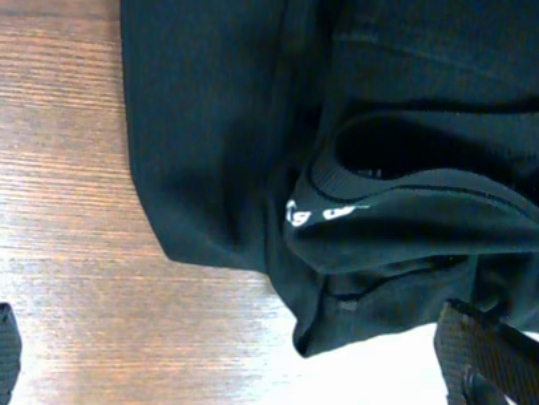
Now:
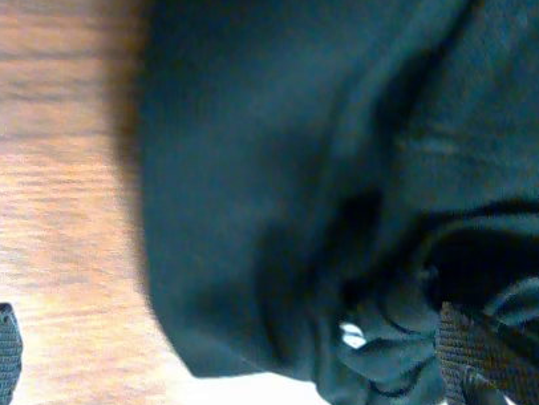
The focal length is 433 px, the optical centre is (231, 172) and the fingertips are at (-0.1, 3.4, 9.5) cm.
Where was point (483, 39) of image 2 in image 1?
out of view
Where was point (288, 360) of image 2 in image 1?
[244, 243]
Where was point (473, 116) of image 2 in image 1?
[392, 8]
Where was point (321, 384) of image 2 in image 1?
[273, 273]
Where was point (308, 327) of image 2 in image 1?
[261, 212]
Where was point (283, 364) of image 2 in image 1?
[240, 247]
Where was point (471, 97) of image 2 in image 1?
out of view
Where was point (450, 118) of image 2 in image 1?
[373, 9]
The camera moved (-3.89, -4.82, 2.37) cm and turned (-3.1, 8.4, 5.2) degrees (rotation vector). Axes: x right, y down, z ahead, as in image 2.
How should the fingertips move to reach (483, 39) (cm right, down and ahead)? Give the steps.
Same point in image 1: out of view, so can't triangulate
Depth by eye ≈ 10.5 cm
Right of the camera = (x − centre x) × depth ÷ focal length = (483 − 231) × 10.5 ÷ 433 = 6.1 cm
Down from the camera = (y − centre y) × depth ÷ focal length = (39 − 172) × 10.5 ÷ 433 = -3.2 cm
Offset = (right, down, depth) − fingertips = (6.1, -3.2, 10.5) − (-0.1, 3.4, 9.5) = (6.2, -6.6, 1.0) cm
Between the fingers? no
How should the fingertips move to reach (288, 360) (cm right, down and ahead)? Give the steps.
Same point in image 1: (244, 243)
Lens distortion: small
Corrected for the turn = (244, 243) rotated by (3.1, -8.4, -5.2) degrees = (186, 221)
Parallax in y = 221 − 360 = -139 px
Pixels from centre = 221 − 172 = 49 px
Depth = (focal length × move down − pixels from centre × move ahead) ÷ parallax = (433 × (-4.82) − 49 × 2.37) ÷ (-139) = (-2087.06 − 116.13) ÷ (-139) = -2203.19 ÷ (-139) = 15.9 cm
Right of the camera = (x − centre x) × depth ÷ focal length = (288 − 231) × 15.9 ÷ 433 = 2.1 cm
Down from the camera = (y − centre y) × depth ÷ focal length = (360 − 172) × 15.9 ÷ 433 = 6.9 cm
Offset = (right, down, depth) − fingertips = (2.1, 6.9, 15.9) − (-0.1, 3.4, 9.5) = (2.2, 3.5, 6.4) cm
Between the fingers? no
